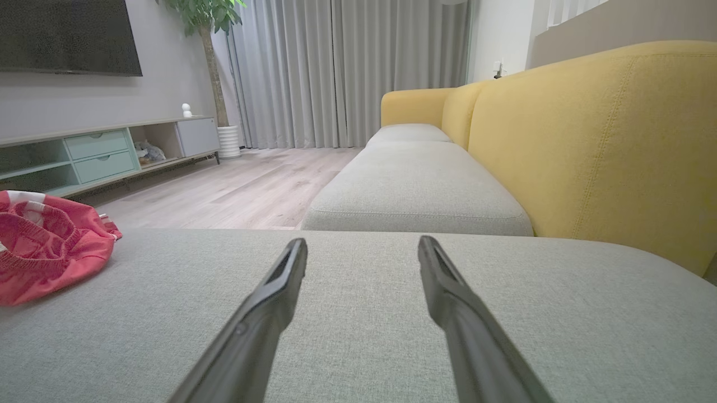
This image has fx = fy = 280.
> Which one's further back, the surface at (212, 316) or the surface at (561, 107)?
the surface at (561, 107)
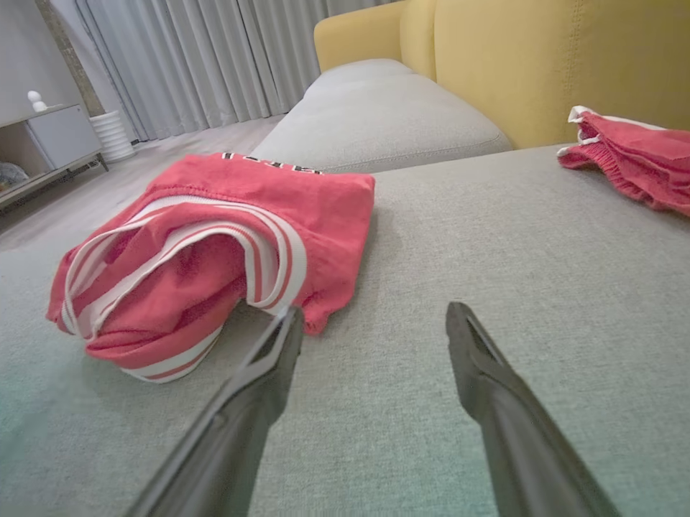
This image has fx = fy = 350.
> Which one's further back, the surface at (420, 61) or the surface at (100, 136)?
the surface at (100, 136)
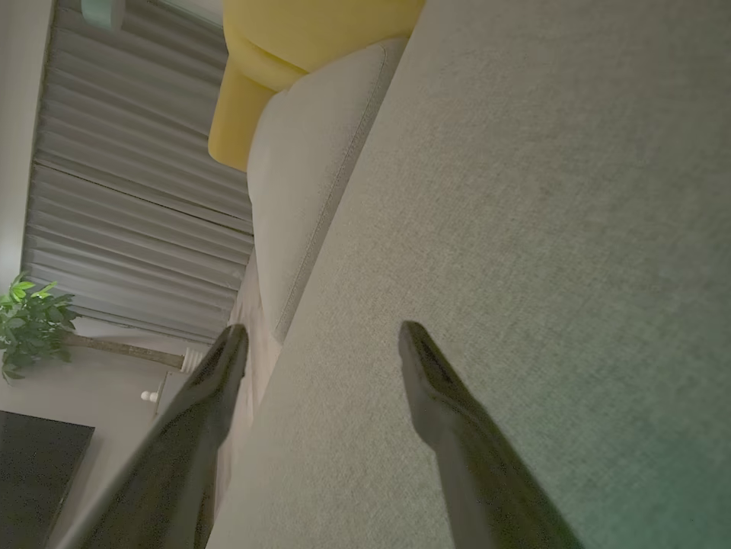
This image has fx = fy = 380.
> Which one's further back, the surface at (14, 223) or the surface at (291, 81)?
the surface at (14, 223)
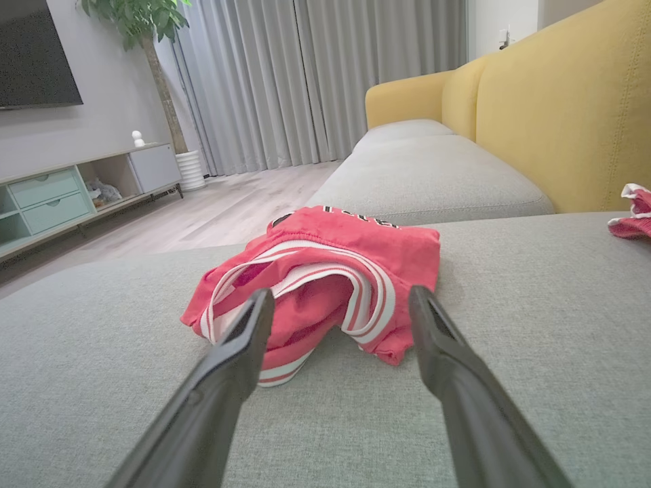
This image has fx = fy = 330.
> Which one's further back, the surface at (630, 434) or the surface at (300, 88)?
the surface at (300, 88)
